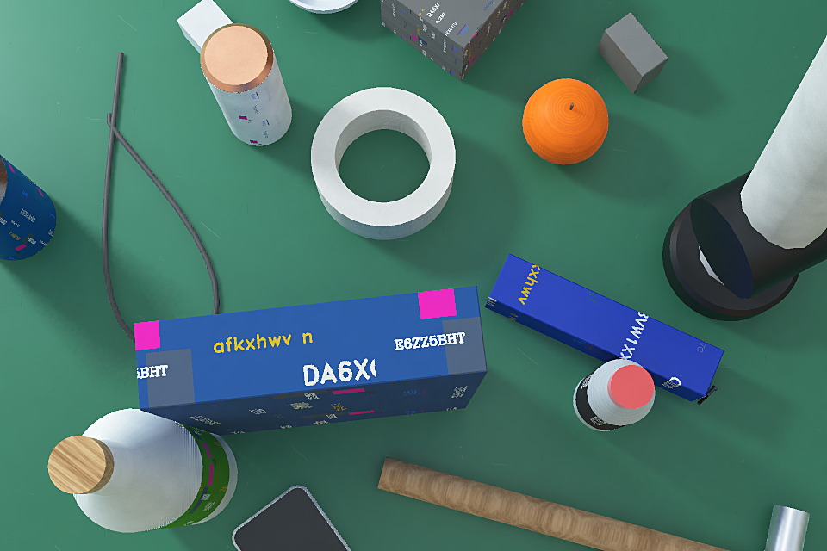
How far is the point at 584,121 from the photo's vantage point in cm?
87.3

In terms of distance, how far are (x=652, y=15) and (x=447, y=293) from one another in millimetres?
434

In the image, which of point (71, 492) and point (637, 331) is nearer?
point (71, 492)

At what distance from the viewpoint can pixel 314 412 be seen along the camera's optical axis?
30.46 inches

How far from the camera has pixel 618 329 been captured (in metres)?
0.857

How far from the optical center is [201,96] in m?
0.941

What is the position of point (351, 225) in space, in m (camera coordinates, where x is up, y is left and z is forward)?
(0.039, 0.049, 0.895)

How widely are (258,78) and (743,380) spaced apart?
1.460 ft

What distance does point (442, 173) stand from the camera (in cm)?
87.8

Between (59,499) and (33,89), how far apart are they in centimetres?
34.0

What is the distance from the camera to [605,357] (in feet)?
2.886

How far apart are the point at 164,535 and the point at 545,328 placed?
1.103 feet

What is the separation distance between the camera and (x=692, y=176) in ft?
3.045

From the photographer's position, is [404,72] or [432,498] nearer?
[432,498]

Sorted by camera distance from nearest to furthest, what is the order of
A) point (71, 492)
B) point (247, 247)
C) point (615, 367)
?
point (71, 492) → point (615, 367) → point (247, 247)

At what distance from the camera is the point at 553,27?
953 mm

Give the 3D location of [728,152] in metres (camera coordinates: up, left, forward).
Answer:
(0.102, -0.261, 0.932)
